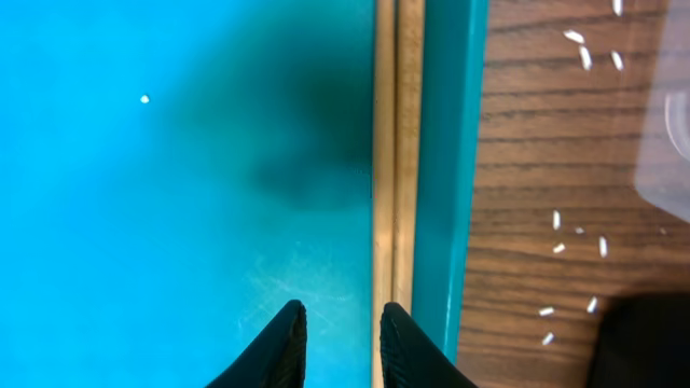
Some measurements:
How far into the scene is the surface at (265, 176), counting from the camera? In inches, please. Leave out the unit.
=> 5
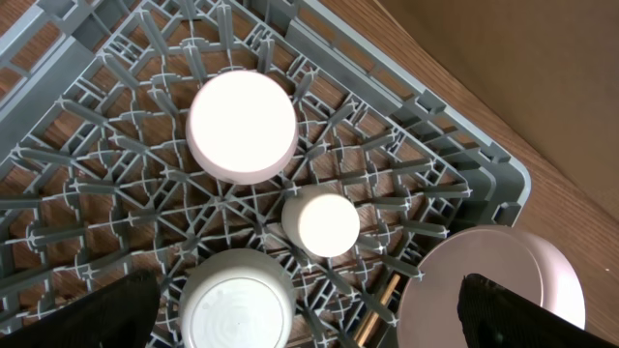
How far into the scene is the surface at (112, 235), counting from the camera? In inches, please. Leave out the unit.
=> 13
